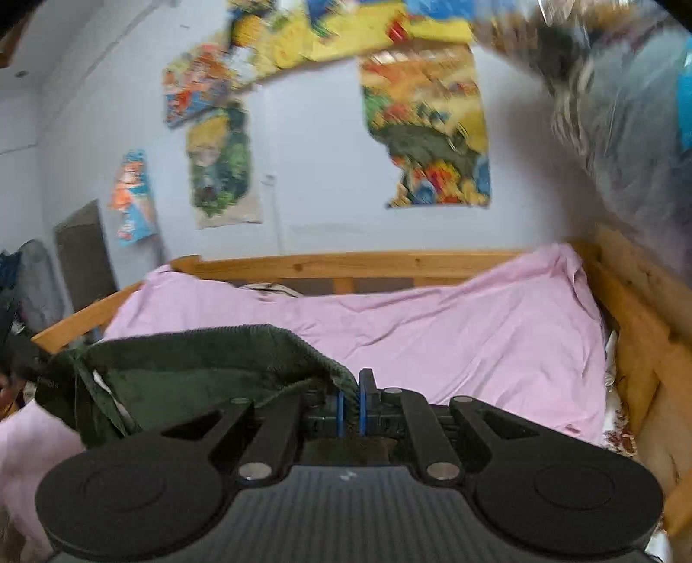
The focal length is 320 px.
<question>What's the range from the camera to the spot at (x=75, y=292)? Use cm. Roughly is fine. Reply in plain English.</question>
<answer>The spot at (x=75, y=292) appears at a camera distance of 130 centimetres.</answer>
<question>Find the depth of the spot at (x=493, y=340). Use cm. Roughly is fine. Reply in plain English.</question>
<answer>The spot at (x=493, y=340) appears at a camera distance of 47 centimetres.</answer>
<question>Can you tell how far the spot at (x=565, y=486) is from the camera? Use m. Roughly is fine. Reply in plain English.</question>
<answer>Along the camera's viewing axis, the spot at (x=565, y=486) is 0.04 metres out.</answer>
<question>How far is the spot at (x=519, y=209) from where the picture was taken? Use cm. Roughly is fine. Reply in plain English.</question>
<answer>From the lens, the spot at (x=519, y=209) is about 61 centimetres away.</answer>
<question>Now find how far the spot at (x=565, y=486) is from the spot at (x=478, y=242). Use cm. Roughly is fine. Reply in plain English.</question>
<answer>The segment joining the spot at (x=478, y=242) and the spot at (x=565, y=486) has a length of 70 centimetres.</answer>
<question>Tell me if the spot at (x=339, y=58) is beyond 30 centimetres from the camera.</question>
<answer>yes</answer>
